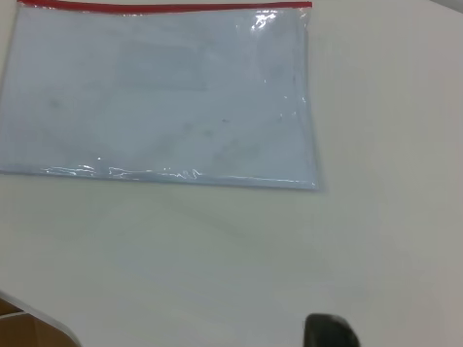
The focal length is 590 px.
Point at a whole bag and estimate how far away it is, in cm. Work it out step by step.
Pixel: (160, 92)
Edge pixels: (1, 87), (308, 95)
Size in the image = sqrt((308 - 1)^2 + (95 - 87)^2) = 307 px
Real size ≈ 31.7 cm
Distance = focal length * real size / size in the image = 590 * 31.7 / 307 = 60.9 cm
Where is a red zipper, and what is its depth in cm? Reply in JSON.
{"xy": [160, 7], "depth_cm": 67.8}
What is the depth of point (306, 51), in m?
0.661
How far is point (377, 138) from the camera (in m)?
0.603
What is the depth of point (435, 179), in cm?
58.1
